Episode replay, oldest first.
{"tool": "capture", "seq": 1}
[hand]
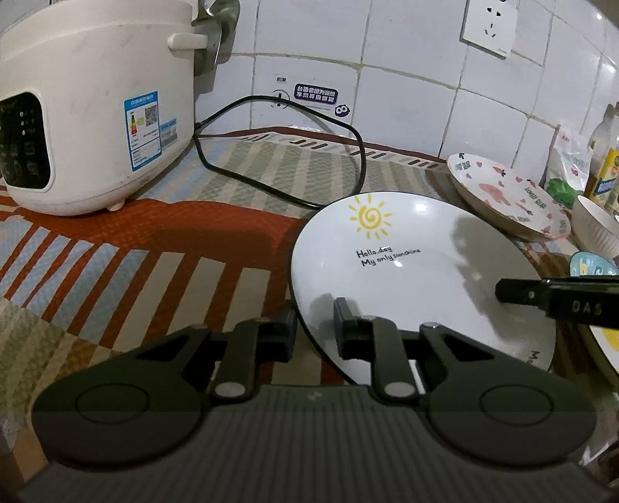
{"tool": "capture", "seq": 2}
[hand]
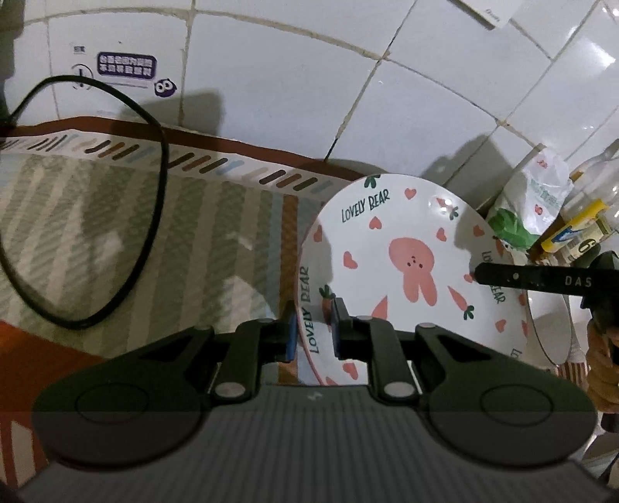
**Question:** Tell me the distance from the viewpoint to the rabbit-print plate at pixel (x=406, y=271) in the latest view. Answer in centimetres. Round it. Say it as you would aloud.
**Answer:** twenty-one centimetres

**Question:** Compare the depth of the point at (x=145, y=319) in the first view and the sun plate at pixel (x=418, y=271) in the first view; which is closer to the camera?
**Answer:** the point at (x=145, y=319) in the first view

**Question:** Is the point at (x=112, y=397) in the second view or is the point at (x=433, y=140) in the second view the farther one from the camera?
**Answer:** the point at (x=433, y=140) in the second view

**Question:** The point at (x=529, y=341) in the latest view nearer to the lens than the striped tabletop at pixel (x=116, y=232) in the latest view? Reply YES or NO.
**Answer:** NO

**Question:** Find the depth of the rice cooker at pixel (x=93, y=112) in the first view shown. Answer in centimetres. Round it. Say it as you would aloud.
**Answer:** sixteen centimetres

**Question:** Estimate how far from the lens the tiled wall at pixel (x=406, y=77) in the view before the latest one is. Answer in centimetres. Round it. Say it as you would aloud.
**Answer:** thirty-six centimetres

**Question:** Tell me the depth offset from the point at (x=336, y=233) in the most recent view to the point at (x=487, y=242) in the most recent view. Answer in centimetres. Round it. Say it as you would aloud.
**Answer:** three centimetres

